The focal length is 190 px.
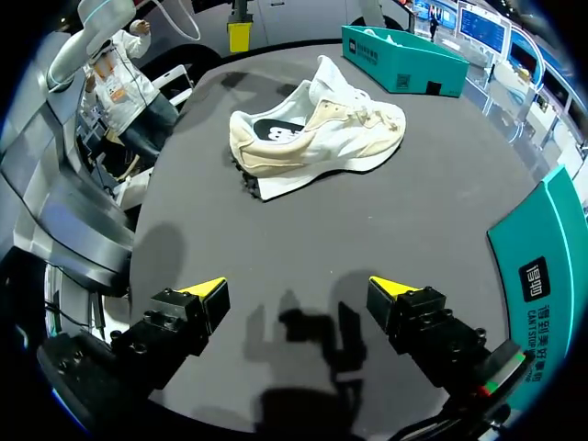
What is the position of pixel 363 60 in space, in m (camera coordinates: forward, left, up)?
(0.448, -0.204, 0.472)

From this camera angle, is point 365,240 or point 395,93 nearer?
point 365,240

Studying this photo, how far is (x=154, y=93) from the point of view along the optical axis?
2.331ft

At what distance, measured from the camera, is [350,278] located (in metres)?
0.210

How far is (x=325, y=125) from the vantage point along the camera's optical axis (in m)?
0.214

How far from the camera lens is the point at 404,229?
0.750 ft

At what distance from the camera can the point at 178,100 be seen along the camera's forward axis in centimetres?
145.9

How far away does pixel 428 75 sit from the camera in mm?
335

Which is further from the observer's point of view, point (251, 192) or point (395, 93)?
point (395, 93)

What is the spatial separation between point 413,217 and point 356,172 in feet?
0.357

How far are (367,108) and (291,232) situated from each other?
0.197 metres

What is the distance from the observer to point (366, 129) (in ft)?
0.806

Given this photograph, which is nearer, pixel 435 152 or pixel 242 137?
pixel 242 137

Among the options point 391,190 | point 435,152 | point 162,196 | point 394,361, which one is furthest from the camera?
point 162,196

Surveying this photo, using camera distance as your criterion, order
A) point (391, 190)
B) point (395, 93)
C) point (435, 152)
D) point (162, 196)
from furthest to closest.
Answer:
point (395, 93)
point (162, 196)
point (435, 152)
point (391, 190)

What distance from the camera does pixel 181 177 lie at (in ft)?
1.101

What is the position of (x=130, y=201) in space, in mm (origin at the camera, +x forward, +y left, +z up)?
(658, 784, 45)

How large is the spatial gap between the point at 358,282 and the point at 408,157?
0.737ft

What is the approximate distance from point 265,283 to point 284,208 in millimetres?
105

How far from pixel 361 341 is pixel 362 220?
152mm

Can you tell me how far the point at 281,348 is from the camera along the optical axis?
0.179 meters

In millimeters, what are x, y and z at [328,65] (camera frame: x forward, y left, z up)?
(172, -34, 163)
